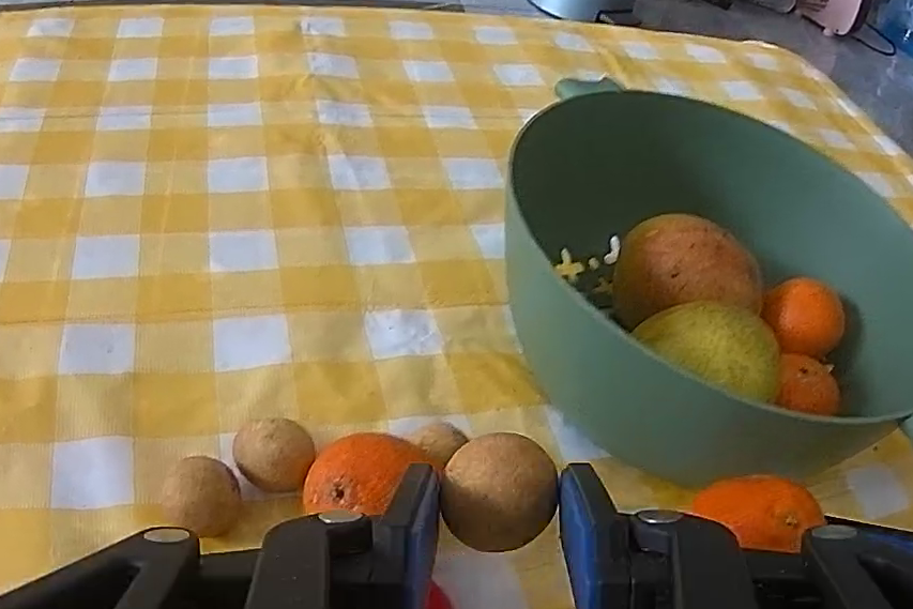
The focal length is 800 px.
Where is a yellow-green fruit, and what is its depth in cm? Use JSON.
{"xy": [720, 345], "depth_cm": 27.4}
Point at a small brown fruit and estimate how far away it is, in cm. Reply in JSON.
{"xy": [501, 480], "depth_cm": 14.5}
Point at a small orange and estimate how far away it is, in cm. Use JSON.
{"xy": [769, 514], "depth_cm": 21.5}
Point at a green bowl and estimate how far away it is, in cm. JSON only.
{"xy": [602, 161], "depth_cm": 36.9}
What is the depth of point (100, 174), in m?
0.358
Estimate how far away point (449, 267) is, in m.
0.367
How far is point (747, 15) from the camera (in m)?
2.013
